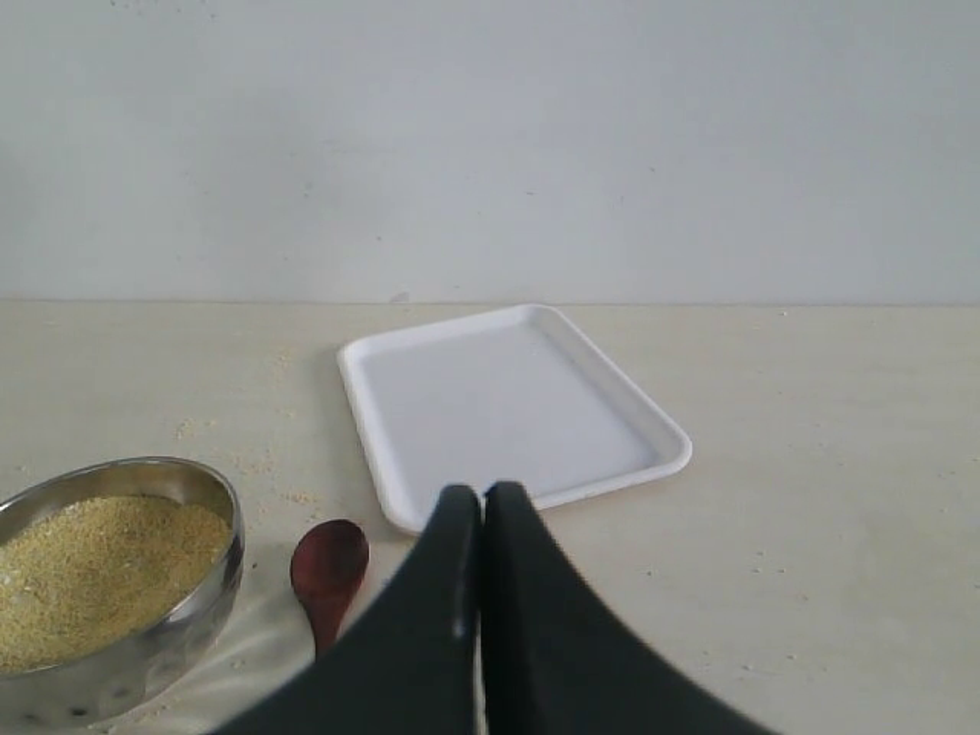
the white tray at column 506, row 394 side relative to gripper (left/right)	right
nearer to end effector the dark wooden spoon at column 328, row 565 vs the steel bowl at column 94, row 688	the steel bowl
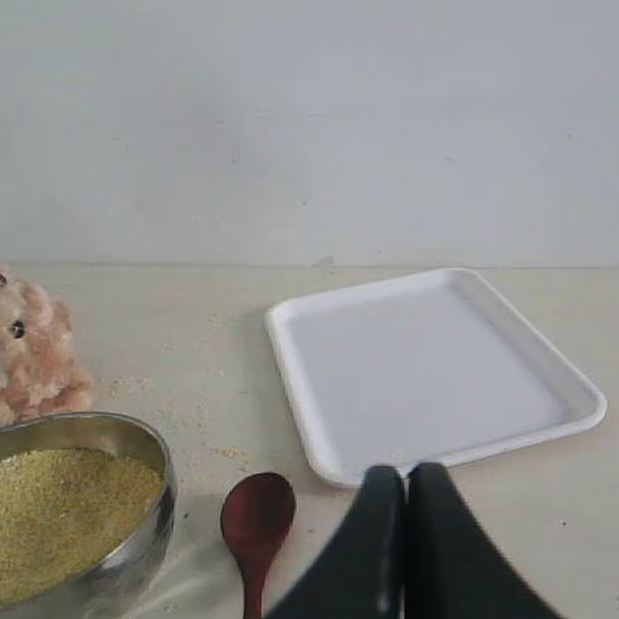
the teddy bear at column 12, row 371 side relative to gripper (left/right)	left
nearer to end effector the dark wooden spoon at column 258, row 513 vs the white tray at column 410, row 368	the dark wooden spoon
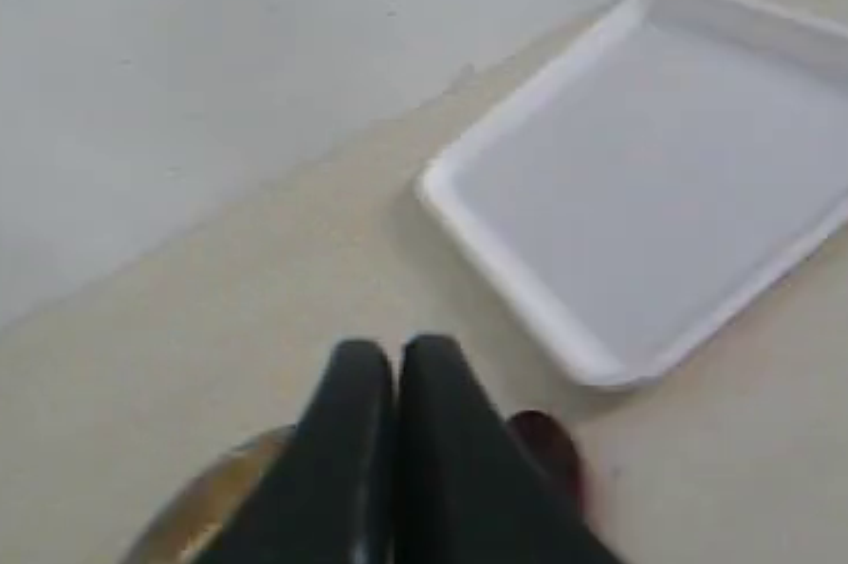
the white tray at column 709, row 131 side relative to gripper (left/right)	right
